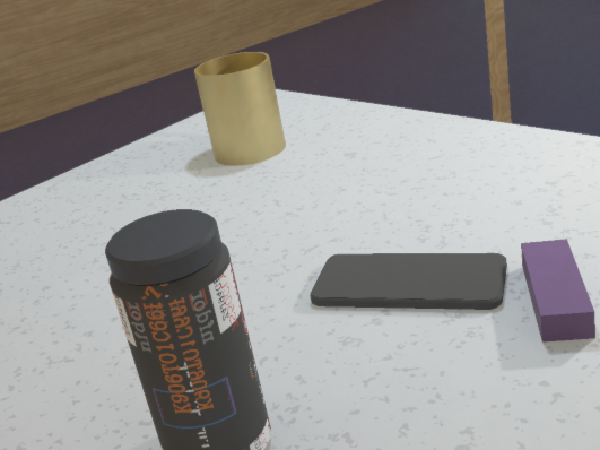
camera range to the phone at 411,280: 24.3 inches.
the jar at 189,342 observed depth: 16.9 inches.
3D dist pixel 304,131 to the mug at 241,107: 4.6 inches.
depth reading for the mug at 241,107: 34.6 inches.
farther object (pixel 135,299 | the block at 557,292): The block at 557,292.
